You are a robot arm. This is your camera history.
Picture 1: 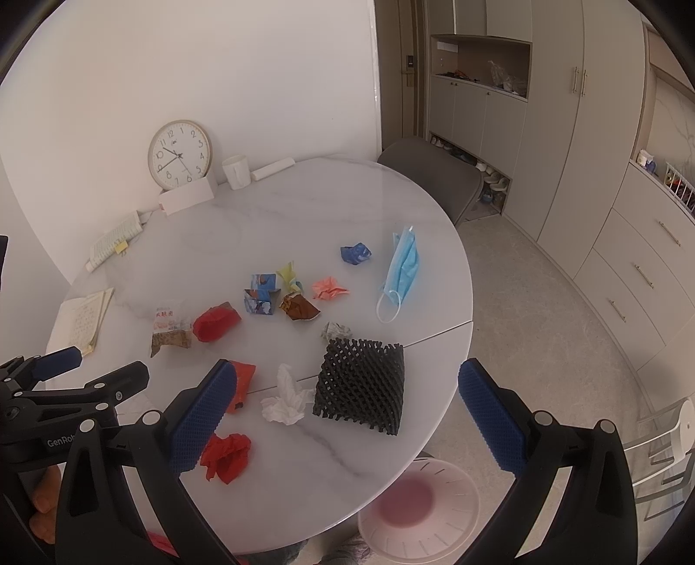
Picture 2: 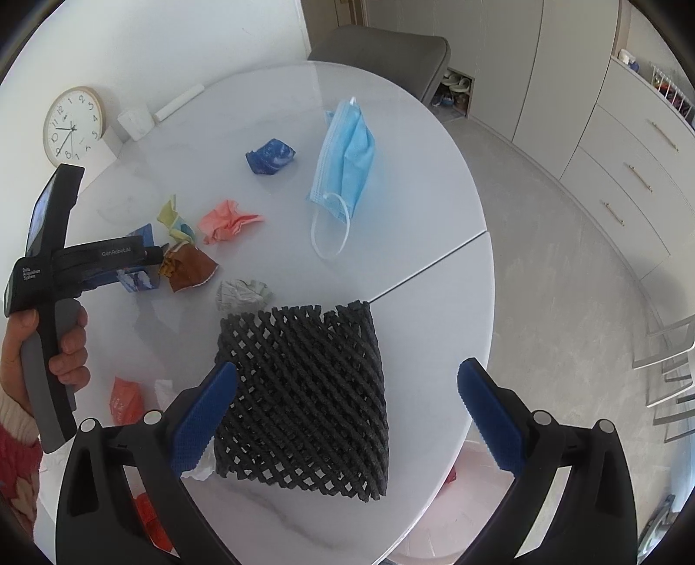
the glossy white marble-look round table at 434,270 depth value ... 209 millimetres
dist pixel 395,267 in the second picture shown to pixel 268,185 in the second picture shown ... 171 millimetres
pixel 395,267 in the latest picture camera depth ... 214 millimetres
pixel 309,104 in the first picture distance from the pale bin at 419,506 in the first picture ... 1254 millimetres
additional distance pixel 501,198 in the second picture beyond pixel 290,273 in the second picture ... 926 millimetres
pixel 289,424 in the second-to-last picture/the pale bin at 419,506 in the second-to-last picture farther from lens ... the pale bin at 419,506 in the second-to-last picture
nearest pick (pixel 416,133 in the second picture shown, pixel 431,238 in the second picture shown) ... pixel 431,238 in the second picture shown
